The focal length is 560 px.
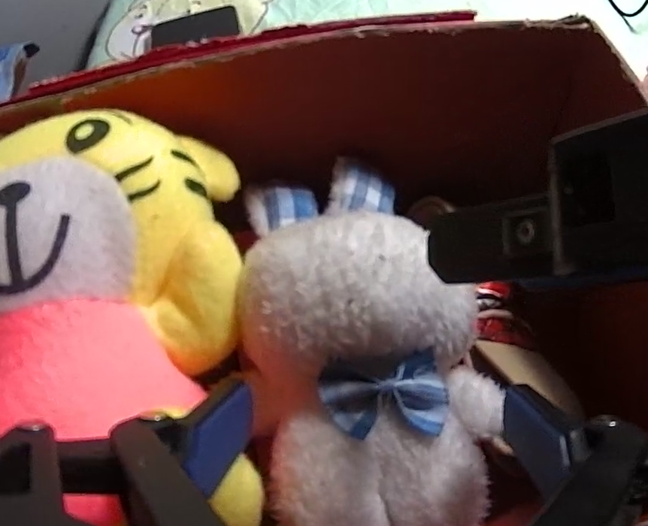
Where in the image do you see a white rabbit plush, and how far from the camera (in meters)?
(364, 299), 0.156 meters

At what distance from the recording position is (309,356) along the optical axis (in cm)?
15.7

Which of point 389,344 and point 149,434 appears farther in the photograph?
point 389,344

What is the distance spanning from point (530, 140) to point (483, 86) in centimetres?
4.4

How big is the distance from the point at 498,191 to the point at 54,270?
0.215 m

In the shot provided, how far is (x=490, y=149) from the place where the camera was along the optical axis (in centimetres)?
25.4

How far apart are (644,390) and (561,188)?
0.560 feet

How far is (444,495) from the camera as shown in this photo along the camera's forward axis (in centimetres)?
15.8

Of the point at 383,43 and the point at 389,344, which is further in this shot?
the point at 383,43

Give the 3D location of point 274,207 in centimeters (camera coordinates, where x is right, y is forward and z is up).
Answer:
(-2.1, 22.8, 2.2)

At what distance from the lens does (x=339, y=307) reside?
15.5cm

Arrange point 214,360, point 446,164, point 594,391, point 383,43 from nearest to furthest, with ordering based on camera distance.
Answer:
1. point 214,360
2. point 383,43
3. point 594,391
4. point 446,164

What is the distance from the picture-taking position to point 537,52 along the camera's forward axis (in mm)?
210

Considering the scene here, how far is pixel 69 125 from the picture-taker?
18.3 cm

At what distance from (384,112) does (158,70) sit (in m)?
0.096

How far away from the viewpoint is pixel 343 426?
6.16 inches

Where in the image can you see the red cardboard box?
(514, 96)

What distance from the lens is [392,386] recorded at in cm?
16.2

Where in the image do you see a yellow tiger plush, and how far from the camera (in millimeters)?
[63,239], 155 millimeters

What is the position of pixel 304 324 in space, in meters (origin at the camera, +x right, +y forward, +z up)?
(-0.006, 0.156, -0.017)
